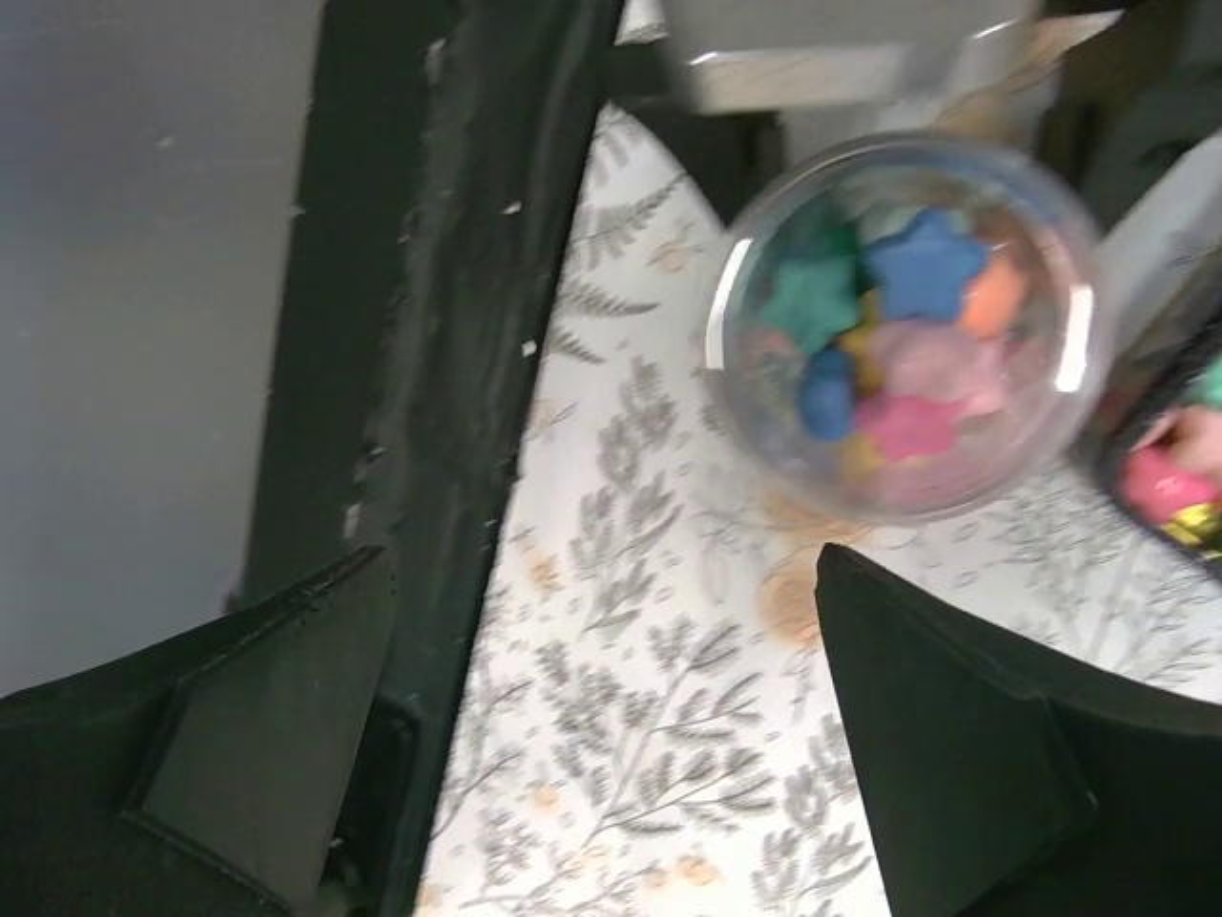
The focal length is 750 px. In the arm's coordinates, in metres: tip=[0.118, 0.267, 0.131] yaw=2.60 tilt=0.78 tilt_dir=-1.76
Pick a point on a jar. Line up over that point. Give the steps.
Jar: at (898, 325)
Where the gripper would land: (721, 473)
Offset right in the image ≈ 0.053 m
Offset up in the image ≈ 0.047 m
Image right, in the arm's axes = (cos(yaw), sin(yaw)) = (cos(2.60), sin(2.60)) = (-0.857, 0.516)
Image up, in the arm's axes = (-sin(yaw), cos(yaw)) = (-0.516, -0.857)
Move = offset right × image right + offset up × image up = 0.053 × (-0.857, 0.516) + 0.047 × (-0.516, -0.857) = (-0.070, -0.013) m
Target = tip + move = (0.118, 0.267) + (-0.070, -0.013) = (0.048, 0.254) m
Length of the move = √((-0.070)² + (-0.013)²) = 0.071 m
Already lined up (within 0.02 m)? 0.071 ≥ 0.02, so no
